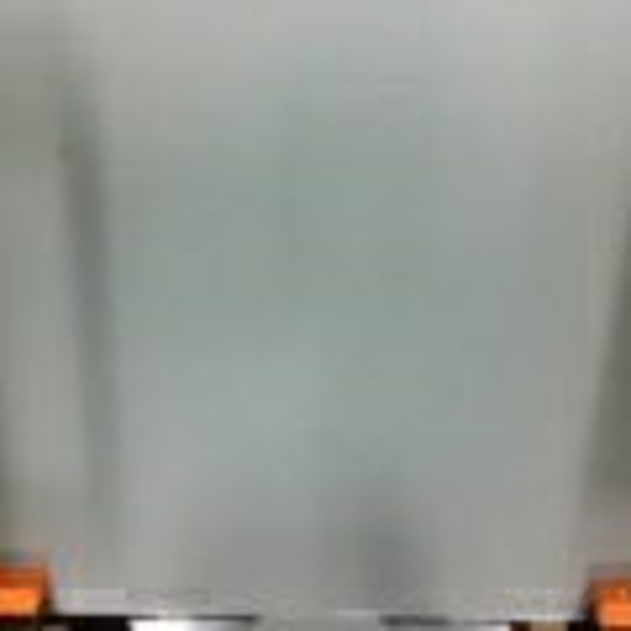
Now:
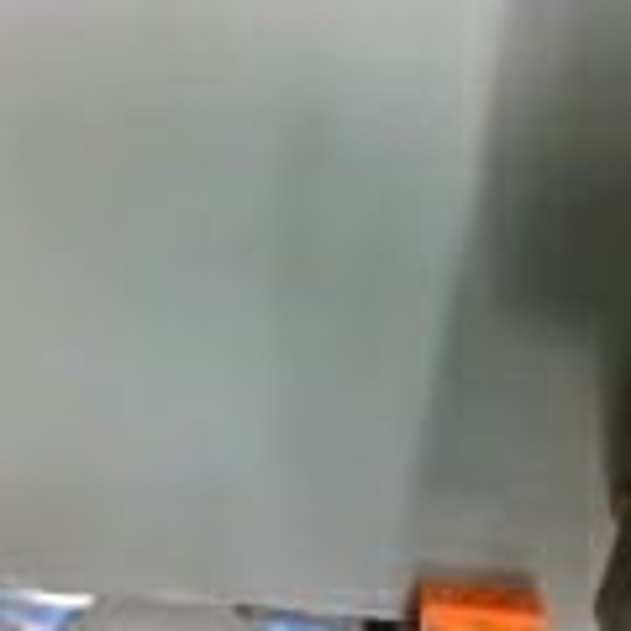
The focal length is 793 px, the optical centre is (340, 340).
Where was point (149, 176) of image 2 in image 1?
[323, 213]
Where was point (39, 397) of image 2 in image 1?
[223, 429]
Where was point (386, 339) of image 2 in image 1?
[552, 346]
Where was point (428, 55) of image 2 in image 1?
[587, 70]
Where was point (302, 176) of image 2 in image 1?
[467, 198]
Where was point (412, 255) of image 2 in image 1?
[577, 262]
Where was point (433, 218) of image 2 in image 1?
[597, 225]
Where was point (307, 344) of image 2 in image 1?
[475, 357]
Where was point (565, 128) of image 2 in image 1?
out of view
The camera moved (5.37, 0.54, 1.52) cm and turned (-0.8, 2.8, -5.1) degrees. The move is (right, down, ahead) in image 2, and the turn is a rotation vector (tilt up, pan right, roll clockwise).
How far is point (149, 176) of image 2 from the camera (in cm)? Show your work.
Same point in image 1: (323, 213)
Lens distortion: small
With the camera's turn undone = (323, 213) rotated by (0.8, -2.8, 5.1) degrees = (296, 199)
Disparity in x = 296 - 149 = 147 px
Pixels from centre = 296 - 340 = -44 px
Depth = (focal length * move right - pixels from centre * move ahead) / disparity = (793 * 5.37 - (-44) * 1.52) / 147 = (4258.41 - (-66.88)) / 147 = 4325.29 / 147 = 29.4 cm
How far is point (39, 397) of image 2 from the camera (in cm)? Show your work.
Same point in image 1: (223, 429)
Lens distortion: small
With the camera's turn undone = (223, 429) rotated by (0.8, -2.8, 5.1) degrees = (176, 406)
Disparity in x = 176 - 39 = 137 px
Pixels from centre = 176 - 340 = -164 px
Depth = (focal length * move right - pixels from centre * move ahead) / disparity = (793 * 5.37 - (-164) * 1.52) / 137 = (4258.41 - (-249.28)) / 137 = 4507.69 / 137 = 32.9 cm
